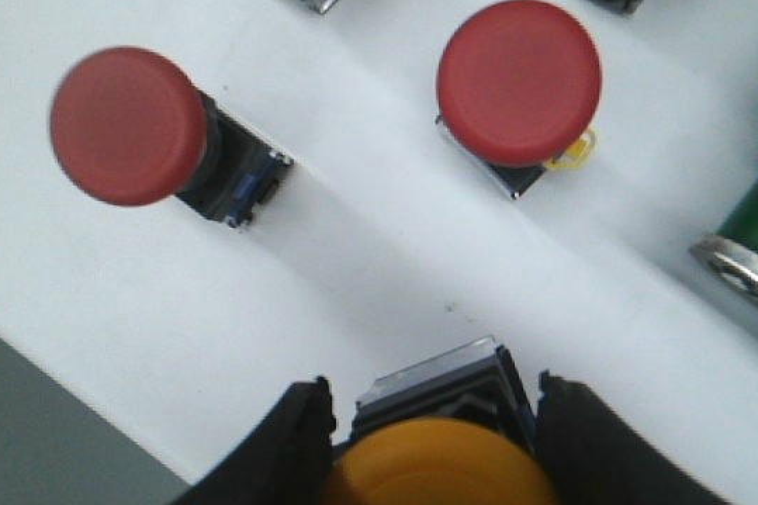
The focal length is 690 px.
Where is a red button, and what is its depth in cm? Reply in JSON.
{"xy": [521, 66], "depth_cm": 16.1}
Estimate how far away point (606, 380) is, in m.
0.234
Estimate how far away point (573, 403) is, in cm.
11.1
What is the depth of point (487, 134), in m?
0.162
